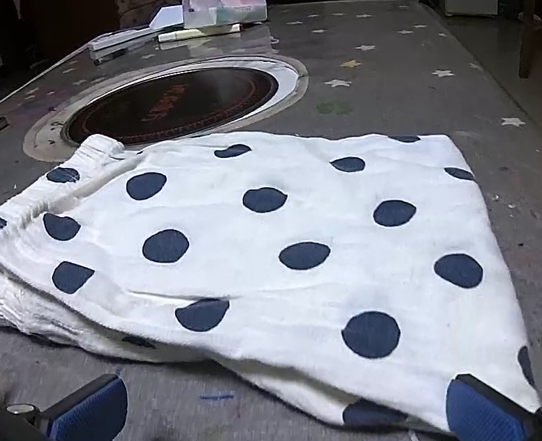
The distance between the lens and pixel (527, 380) is 0.145 meters.
Weighing pixel (74, 84) against pixel (337, 384) for camera distance, the nearer is pixel (337, 384).
From the lens, pixel (473, 25) is about 3.809 meters away.
The range from the camera to pixel (417, 138) is 0.295 meters.
The estimated depth of pixel (311, 50) from the camera is 0.621 meters.
As far as I can tell, pixel (489, 174) is 0.303 meters from the camera.
